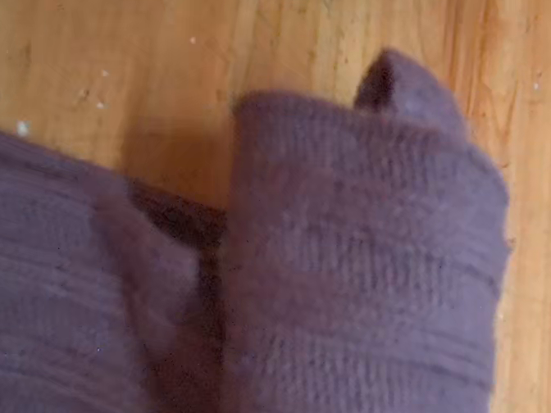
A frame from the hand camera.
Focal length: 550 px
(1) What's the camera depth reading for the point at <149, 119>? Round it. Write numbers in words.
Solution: Four inches.
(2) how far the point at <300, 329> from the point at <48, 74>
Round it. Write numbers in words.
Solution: Three inches.
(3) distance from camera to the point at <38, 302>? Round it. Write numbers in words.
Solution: Four inches.
